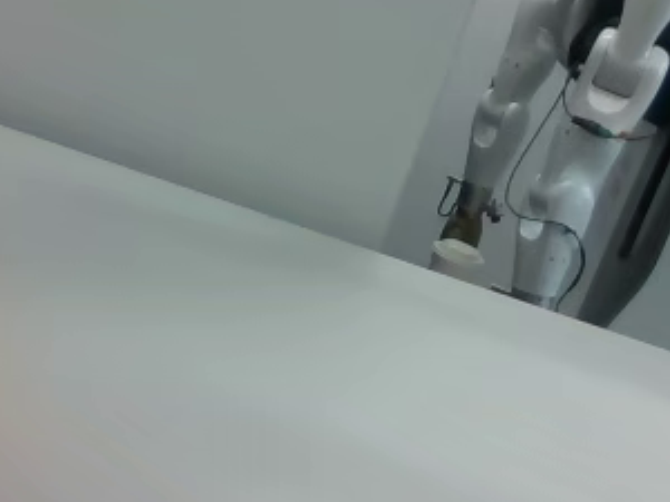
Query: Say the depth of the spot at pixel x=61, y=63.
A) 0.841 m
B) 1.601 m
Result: A
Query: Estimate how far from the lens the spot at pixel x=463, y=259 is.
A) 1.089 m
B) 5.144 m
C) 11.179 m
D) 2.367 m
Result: D
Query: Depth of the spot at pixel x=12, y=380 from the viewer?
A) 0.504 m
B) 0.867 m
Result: A
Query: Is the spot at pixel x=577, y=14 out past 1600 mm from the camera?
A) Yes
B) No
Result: A
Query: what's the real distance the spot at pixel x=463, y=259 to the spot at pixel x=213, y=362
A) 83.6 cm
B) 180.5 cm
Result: B
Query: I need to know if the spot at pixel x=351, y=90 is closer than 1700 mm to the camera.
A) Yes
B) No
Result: A
